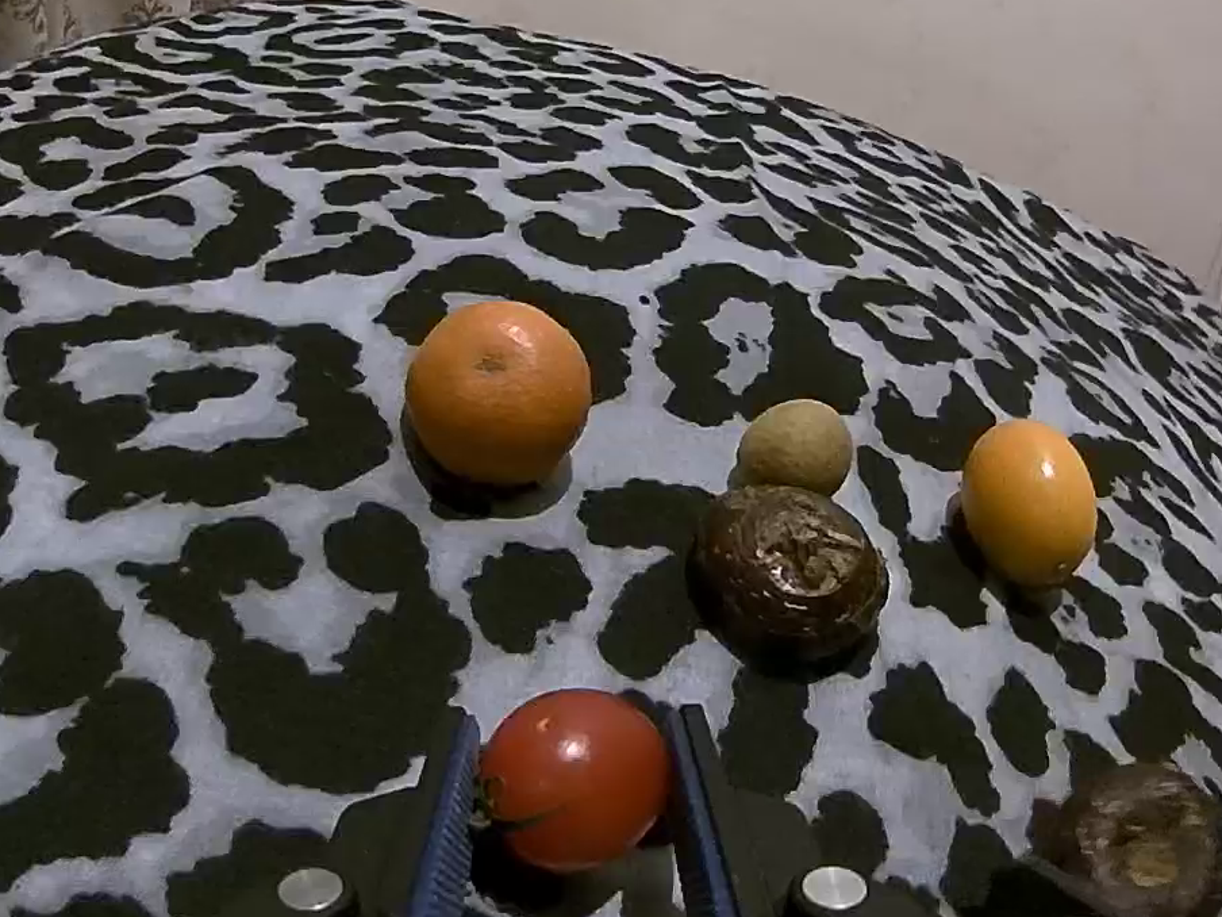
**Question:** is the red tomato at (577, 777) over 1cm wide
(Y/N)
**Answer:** Y

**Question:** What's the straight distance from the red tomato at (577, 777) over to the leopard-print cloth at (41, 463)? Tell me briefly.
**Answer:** Somewhere around 13.2cm.

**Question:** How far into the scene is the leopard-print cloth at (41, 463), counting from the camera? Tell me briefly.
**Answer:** Around 15.3cm.

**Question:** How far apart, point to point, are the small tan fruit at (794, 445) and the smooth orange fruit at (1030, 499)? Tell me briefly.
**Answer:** approx 6.4cm

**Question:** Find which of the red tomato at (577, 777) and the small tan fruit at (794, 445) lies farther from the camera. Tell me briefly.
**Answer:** That would be the small tan fruit.

